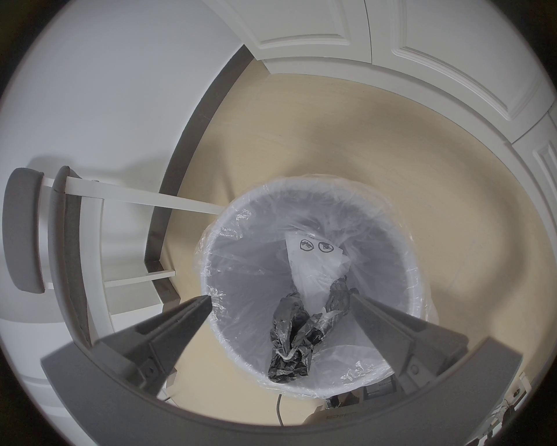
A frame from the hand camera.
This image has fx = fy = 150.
Between the spot at x=249, y=339 and the spot at x=185, y=275, the one lying at greater depth is the spot at x=185, y=275.
The direct distance between the spot at x=369, y=254 and the spot at x=385, y=294 works out to 48 mm.
From where the picture was taken, the spot at x=250, y=360 is about 145 mm away.
Straight-line distance, the spot at x=203, y=158 to the spot at x=250, y=109: 282 mm.
Relative to the spot at x=369, y=254, the spot at x=250, y=109 is further back by 341 mm.
